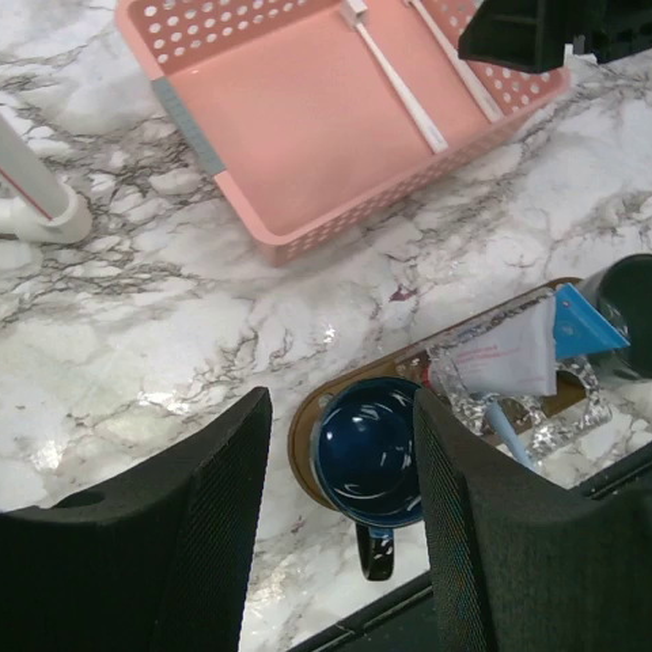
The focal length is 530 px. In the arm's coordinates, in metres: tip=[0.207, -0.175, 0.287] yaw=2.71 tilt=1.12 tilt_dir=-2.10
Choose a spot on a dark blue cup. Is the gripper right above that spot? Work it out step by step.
Dark blue cup: at (363, 454)
Spot straight below the gripper: (287, 437)
Offset right in the image ≈ 0.055 m
Offset up in the image ≈ -0.011 m
Image right, in the arm's axes = (cos(yaw), sin(yaw)) = (cos(2.71), sin(2.71)) = (-0.908, 0.418)
Image up, in the arm's axes = (-sin(yaw), cos(yaw)) = (-0.418, -0.908)
Move = offset right × image right + offset up × image up = 0.055 × (-0.908, 0.418) + (-0.011) × (-0.418, -0.908) = (-0.045, 0.033) m
Target = tip + move = (0.207, -0.175) + (-0.045, 0.033) = (0.162, -0.142) m
Distance to move = √((-0.045)² + 0.033²) = 0.056 m
Lined up (within 0.02 m)? 0.056 ≥ 0.02, so no
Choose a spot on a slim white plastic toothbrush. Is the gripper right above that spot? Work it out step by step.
Slim white plastic toothbrush: at (425, 125)
Spot straight below the gripper: (287, 437)
Offset right in the image ≈ 0.114 m
Offset up in the image ≈ 0.278 m
Image right, in the arm's axes = (cos(yaw), sin(yaw)) = (cos(2.71), sin(2.71)) = (-0.908, 0.418)
Image up, in the arm's axes = (-sin(yaw), cos(yaw)) = (-0.418, -0.908)
Move = offset right × image right + offset up × image up = 0.114 × (-0.908, 0.418) + 0.278 × (-0.418, -0.908) = (-0.220, -0.205) m
Target = tip + move = (0.207, -0.175) + (-0.220, -0.205) = (-0.013, -0.380) m
Distance to move = √((-0.220)² + (-0.205)²) = 0.301 m
Lined up (within 0.02 m)? 0.301 ≥ 0.02, so no
